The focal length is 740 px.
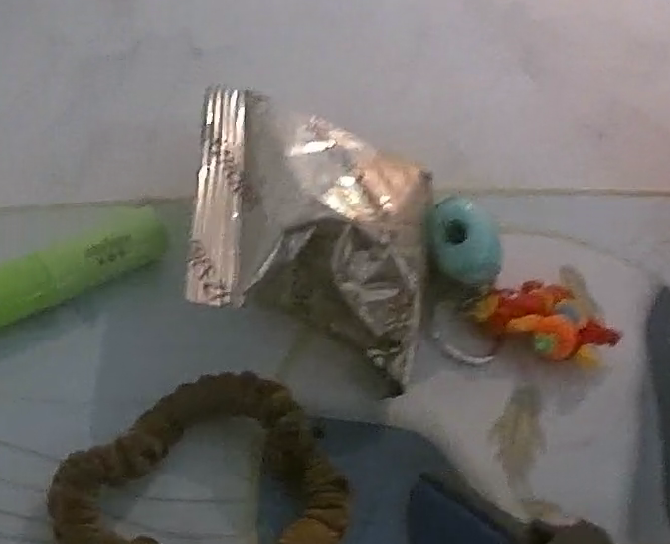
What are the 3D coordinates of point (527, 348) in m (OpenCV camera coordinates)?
(0.069, 0.026, 0.257)

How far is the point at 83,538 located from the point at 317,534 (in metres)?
0.058

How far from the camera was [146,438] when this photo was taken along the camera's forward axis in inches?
7.18

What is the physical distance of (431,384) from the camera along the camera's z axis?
0.771 ft

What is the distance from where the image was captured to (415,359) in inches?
9.44

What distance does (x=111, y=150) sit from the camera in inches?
10.24

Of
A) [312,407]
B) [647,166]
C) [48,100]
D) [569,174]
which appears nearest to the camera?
[312,407]

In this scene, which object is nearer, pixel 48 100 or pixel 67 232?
pixel 67 232

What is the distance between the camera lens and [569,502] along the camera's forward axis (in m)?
0.222

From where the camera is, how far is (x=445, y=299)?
0.257 meters

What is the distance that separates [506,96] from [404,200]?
16.5cm

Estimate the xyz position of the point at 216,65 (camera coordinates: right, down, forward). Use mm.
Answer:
(-49, -90, 310)

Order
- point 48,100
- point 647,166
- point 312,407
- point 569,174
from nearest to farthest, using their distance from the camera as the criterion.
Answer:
point 312,407 → point 48,100 → point 569,174 → point 647,166

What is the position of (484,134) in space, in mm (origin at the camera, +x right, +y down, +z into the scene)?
(70, -63, 334)

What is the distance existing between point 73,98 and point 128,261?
0.095 m

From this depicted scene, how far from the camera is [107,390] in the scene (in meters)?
0.200

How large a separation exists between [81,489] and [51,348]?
0.050m

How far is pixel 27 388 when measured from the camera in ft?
0.630

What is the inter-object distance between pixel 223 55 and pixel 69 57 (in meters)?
0.068

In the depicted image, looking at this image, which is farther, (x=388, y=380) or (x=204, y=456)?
(x=388, y=380)

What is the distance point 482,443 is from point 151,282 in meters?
0.116

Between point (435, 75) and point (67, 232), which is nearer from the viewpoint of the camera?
point (67, 232)

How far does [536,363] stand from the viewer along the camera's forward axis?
0.833 feet
